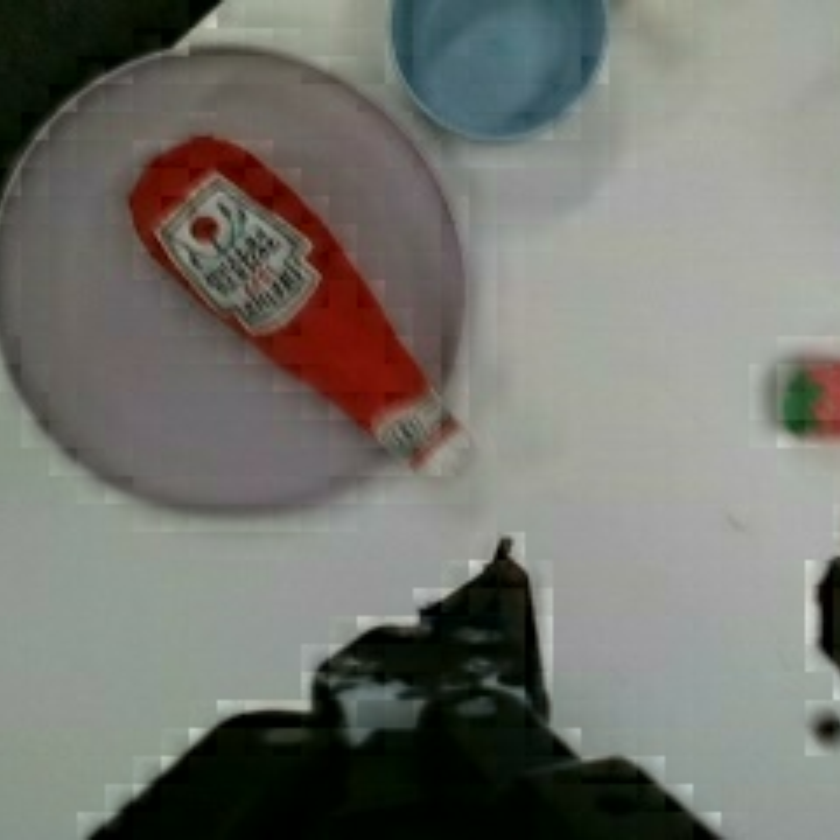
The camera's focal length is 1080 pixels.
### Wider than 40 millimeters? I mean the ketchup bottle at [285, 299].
yes

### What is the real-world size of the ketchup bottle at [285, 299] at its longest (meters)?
0.215 meters.

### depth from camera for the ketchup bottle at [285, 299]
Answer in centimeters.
The depth is 52.4 centimeters.

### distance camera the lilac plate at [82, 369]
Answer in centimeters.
I'd say 55.5 centimeters.

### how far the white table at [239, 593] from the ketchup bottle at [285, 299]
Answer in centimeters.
Roughly 16.6 centimeters in a straight line.

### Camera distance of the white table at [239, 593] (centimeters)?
It's roughly 57.9 centimeters from the lens.

